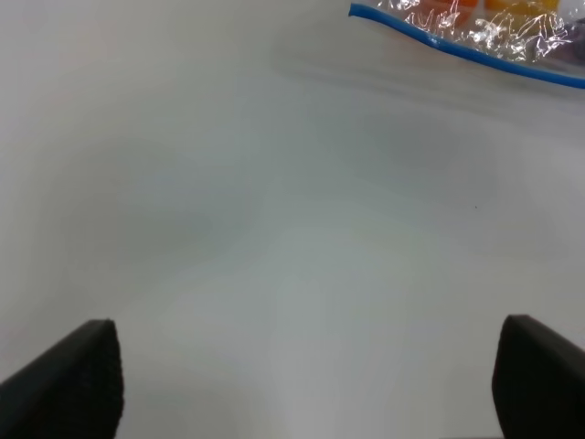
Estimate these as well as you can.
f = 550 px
Prompt: How far is the blue strip at (528,70) laterally from where the fingertips are? In centimeters, please.
Response: right 19.8

Prompt: Is the gripper going to be short of the bag at (518,37) even after moving 20 cm in the direction it points?
Response: Yes.

Prompt: Camera frame question: should the TCP go up or down to point at the bag at (518,37)?
Response: up

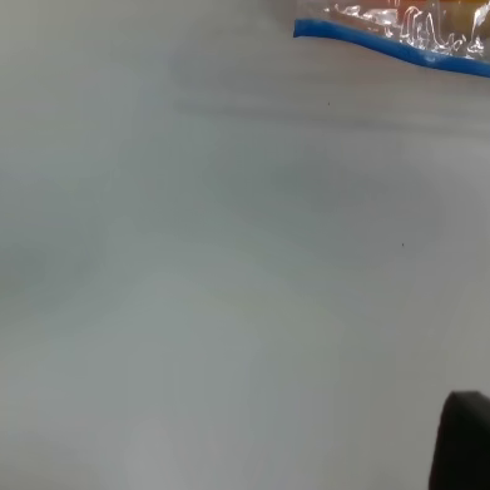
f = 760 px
Prompt: How far is the bag at (474,16) laterally from where the fingertips are? In centimeters, please.
Response: right 19.3

Prompt: Is the gripper going to be short of the bag at (474,16) even after moving 20 cm in the direction it points?
Response: Yes.

Prompt: Camera frame question: should the TCP go up or down to point at the bag at (474,16)?
Response: up

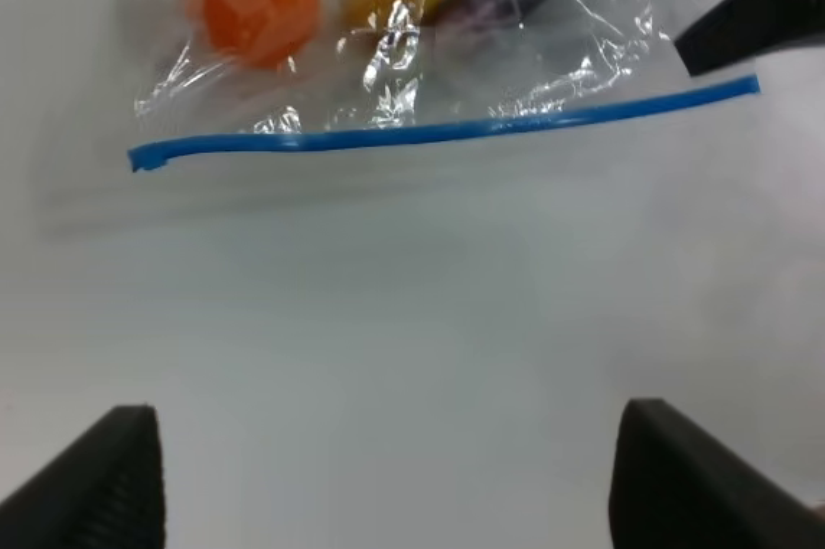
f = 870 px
Prompt: How far is the blue strip at (153,154) laterally from where the fingertips are? In centimeters, please.
Response: left 9.8

Prompt: Is the gripper going to be short of the bag at (384,42) even after moving 30 cm in the direction it points?
Response: Yes.

